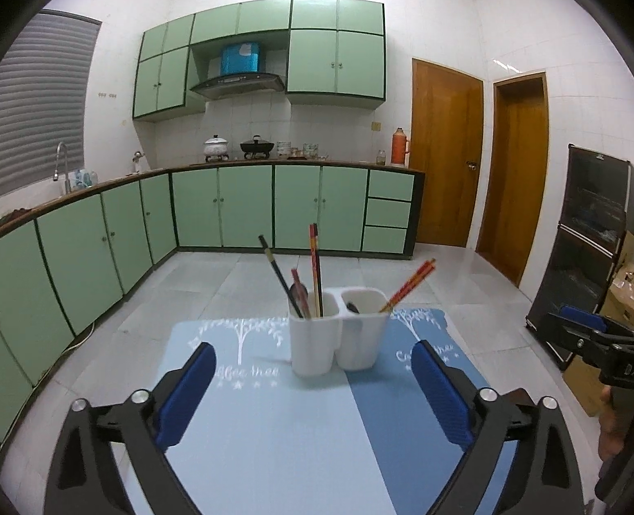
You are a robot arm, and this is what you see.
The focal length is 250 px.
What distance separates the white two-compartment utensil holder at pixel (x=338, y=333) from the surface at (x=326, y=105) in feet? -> 7.6 ft.
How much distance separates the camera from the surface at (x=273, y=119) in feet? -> 7.0 ft.
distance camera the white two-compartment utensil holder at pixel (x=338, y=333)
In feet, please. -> 1.1 ft.
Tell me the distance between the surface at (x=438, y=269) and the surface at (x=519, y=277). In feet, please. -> 2.7 ft.
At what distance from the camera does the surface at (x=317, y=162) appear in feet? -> 5.9 ft.
